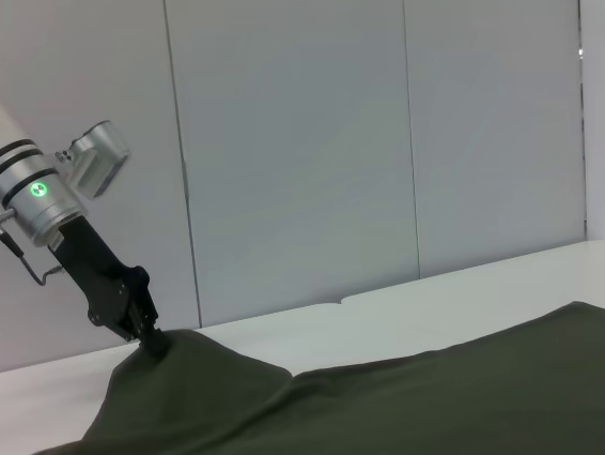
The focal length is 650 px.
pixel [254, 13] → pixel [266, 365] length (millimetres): 505
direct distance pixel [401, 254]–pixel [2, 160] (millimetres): 646
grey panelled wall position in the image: [293, 122]
